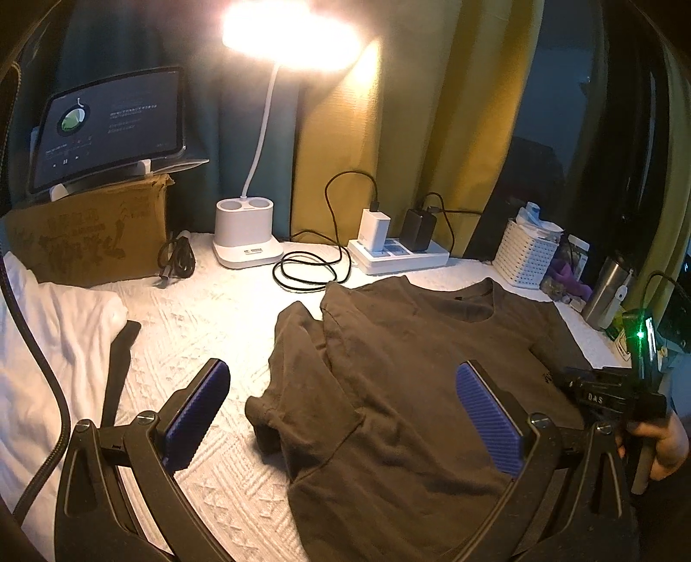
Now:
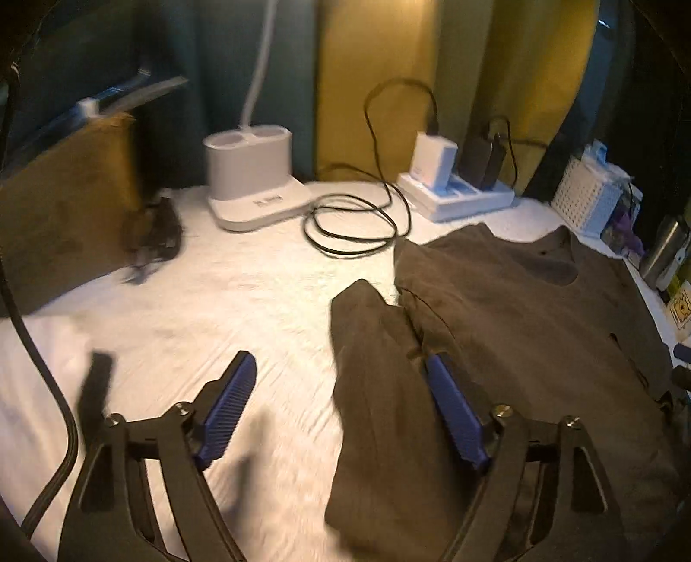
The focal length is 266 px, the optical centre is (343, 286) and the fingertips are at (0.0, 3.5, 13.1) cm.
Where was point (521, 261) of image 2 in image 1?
[434, 303]
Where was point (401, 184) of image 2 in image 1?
[350, 247]
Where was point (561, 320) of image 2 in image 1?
[460, 345]
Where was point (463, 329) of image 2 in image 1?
[363, 344]
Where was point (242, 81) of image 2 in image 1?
[246, 165]
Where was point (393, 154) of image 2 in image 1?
[347, 225]
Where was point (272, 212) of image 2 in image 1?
[254, 259]
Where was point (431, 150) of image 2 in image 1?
[370, 222]
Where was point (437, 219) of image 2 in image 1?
[371, 273]
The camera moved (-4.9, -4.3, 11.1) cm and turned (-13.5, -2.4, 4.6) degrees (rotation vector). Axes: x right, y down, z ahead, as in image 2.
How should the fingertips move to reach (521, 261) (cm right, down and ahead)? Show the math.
Same point in image 1: (434, 303)
Lens distortion: too large to triangulate
Estimated depth ≈ 23.1 cm
Right of the camera ≈ 18.6 cm
Down from the camera ≈ -2.6 cm
From the fingertips = (right, down, depth) - fingertips = (18.6, -2.6, 23.1) - (0.0, 3.5, 13.1) = (18.6, -6.1, 10.0) cm
Between the fingers? no
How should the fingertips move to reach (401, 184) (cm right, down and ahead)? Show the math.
Same point in image 1: (350, 247)
Lens distortion: too large to triangulate
Estimated depth ≈ 29.5 cm
Right of the camera ≈ 7.0 cm
Down from the camera ≈ -12.0 cm
From the fingertips = (right, down, depth) - fingertips = (7.0, -12.0, 29.5) - (0.0, 3.5, 13.1) = (7.0, -15.5, 16.4) cm
Between the fingers? no
